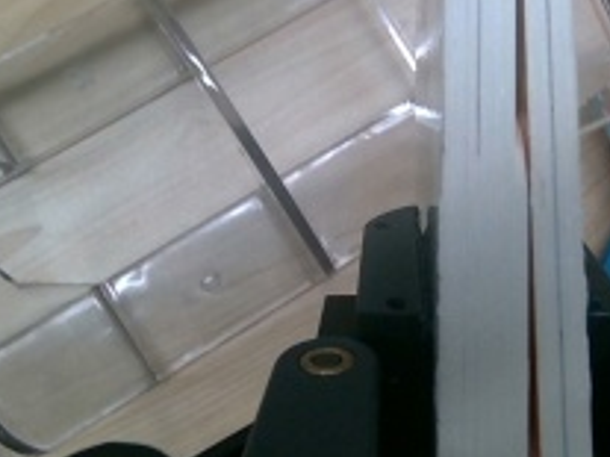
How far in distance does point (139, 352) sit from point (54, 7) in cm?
14.5

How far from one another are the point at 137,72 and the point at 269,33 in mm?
57

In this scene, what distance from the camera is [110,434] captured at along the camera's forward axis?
27.0 cm

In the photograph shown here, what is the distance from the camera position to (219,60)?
278 millimetres

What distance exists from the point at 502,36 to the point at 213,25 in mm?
220

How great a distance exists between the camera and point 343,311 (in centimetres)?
9.6

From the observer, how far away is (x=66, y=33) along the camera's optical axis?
0.915 ft

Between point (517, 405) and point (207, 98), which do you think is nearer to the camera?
point (517, 405)

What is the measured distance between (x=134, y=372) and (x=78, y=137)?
9.8 centimetres

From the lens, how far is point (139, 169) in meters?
0.276

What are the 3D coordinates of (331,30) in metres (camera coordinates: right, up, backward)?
(0.012, 0.084, -0.278)

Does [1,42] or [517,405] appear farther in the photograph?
[1,42]

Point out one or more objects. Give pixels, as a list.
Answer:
- clear plastic book stand (145, 196)

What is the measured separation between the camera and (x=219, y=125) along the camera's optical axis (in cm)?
27.6

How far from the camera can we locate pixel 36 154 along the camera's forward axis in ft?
0.907

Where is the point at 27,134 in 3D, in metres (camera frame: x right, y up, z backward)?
(-0.109, 0.037, -0.277)

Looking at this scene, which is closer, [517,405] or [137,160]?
[517,405]

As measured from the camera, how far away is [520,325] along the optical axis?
70 mm
